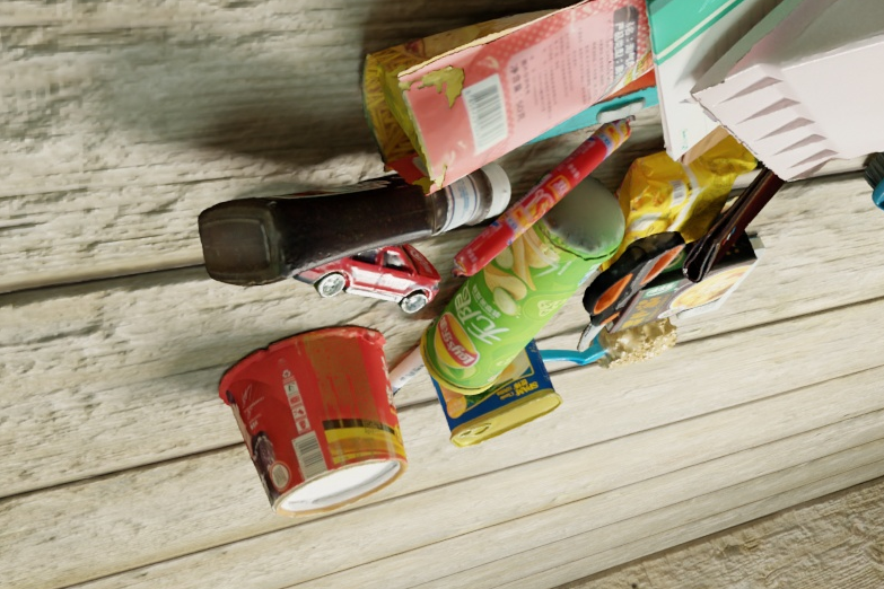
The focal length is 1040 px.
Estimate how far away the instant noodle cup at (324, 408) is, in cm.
81.6
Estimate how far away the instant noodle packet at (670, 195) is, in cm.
75.6
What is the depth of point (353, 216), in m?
0.56
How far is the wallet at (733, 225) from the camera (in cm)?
77.2
